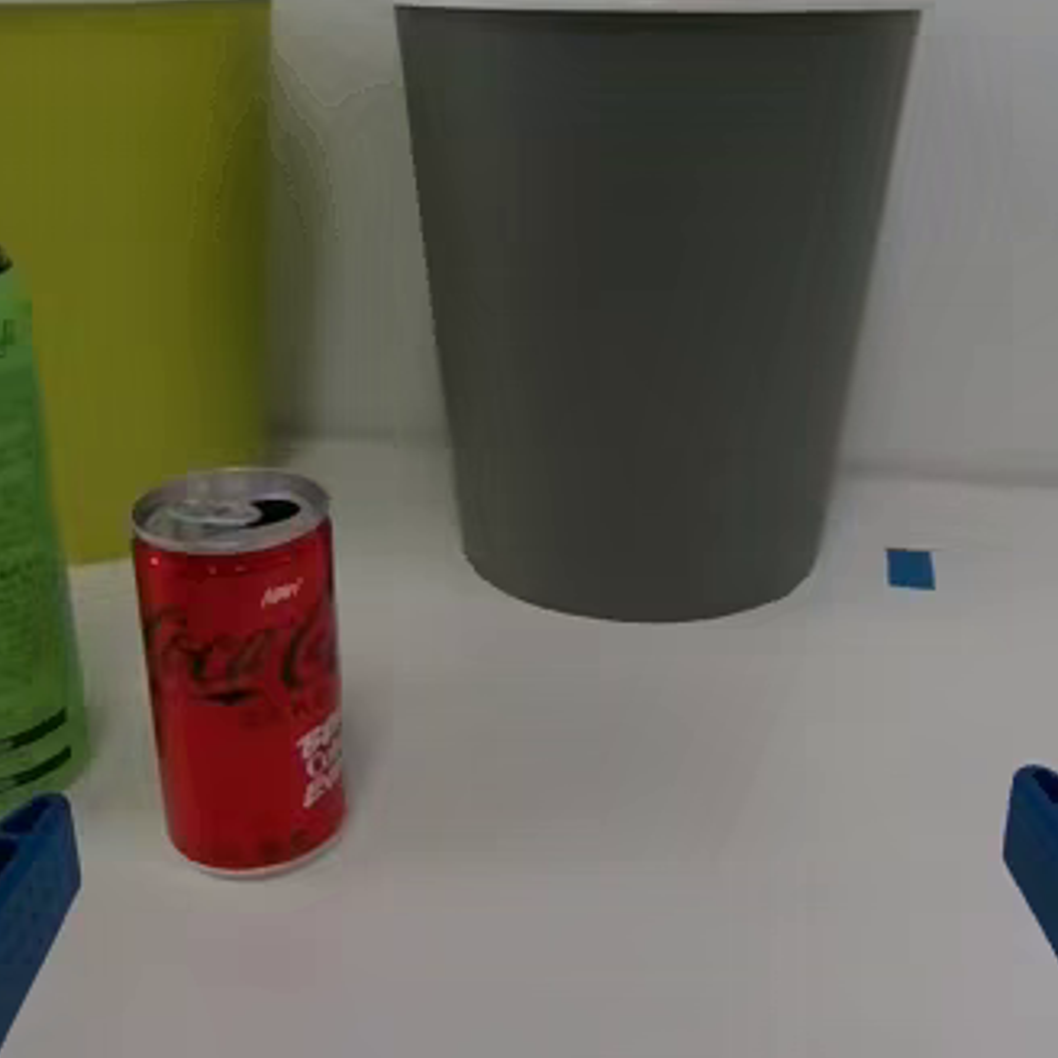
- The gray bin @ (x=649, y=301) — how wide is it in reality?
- ~16.5 cm
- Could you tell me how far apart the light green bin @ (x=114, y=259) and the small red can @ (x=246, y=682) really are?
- ~22.9 cm
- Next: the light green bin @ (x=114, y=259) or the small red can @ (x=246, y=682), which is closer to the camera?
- the small red can
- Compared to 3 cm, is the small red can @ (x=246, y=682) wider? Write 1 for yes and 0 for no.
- 1
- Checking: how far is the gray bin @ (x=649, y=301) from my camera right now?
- ~44.1 cm
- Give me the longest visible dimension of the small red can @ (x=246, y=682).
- ~11.1 cm
